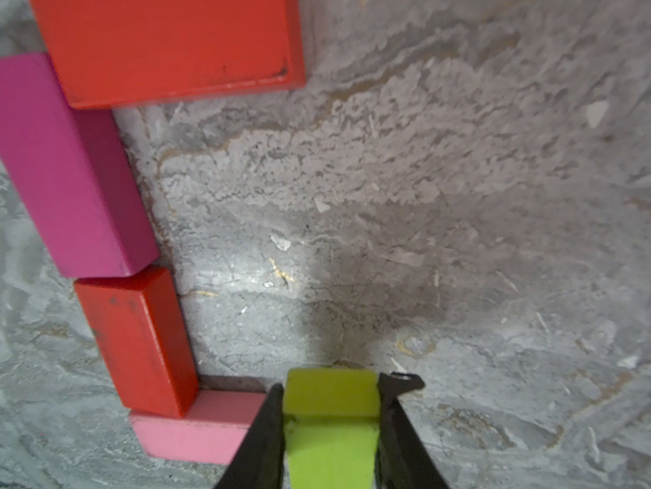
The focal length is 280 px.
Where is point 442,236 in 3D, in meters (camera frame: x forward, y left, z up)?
(0.089, -0.038, 0.002)

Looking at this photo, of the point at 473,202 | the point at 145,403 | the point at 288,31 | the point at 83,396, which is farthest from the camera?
the point at 83,396

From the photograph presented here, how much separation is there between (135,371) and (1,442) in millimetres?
161

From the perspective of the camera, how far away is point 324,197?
0.294 feet

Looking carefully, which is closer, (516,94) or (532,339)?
(516,94)

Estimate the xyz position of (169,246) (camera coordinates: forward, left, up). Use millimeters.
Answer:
(105, 57, -1)

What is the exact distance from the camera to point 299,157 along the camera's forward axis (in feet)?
0.280

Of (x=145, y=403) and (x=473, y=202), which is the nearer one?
(x=473, y=202)

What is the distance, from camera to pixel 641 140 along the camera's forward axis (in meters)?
0.071

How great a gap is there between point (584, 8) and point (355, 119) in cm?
5.7

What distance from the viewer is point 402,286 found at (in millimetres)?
99

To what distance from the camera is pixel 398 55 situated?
71 millimetres

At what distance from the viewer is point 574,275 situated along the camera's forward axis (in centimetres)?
8.8

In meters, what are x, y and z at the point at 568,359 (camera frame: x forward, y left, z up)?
(0.101, -0.090, -0.039)

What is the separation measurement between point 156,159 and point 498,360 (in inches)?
5.46

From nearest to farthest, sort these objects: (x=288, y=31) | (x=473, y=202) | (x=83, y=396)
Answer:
(x=288, y=31), (x=473, y=202), (x=83, y=396)

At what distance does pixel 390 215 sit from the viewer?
0.089 m

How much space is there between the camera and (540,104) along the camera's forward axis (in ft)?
0.234

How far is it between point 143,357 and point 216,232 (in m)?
0.054

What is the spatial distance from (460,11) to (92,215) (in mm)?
113

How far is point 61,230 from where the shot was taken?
3.51 inches

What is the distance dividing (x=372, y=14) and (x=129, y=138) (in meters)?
0.080

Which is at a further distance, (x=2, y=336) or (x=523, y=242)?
(x=2, y=336)
